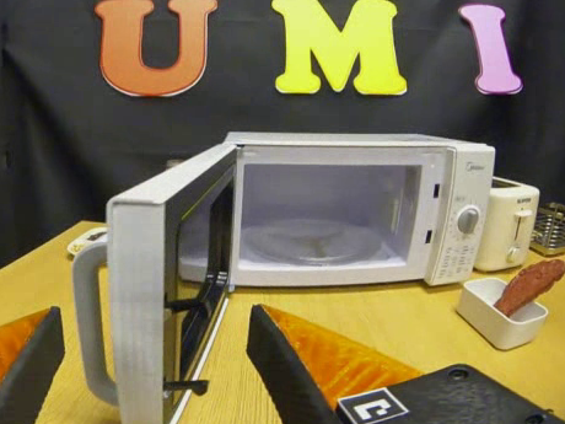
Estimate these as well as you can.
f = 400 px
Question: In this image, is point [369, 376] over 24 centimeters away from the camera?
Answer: No.

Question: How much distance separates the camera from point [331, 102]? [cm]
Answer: 95.2 centimeters.

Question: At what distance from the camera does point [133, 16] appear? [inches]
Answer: 31.6 inches.

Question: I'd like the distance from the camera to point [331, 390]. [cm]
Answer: 10.3 centimeters.

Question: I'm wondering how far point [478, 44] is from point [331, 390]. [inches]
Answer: 44.5 inches.

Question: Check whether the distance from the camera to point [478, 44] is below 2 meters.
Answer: Yes.

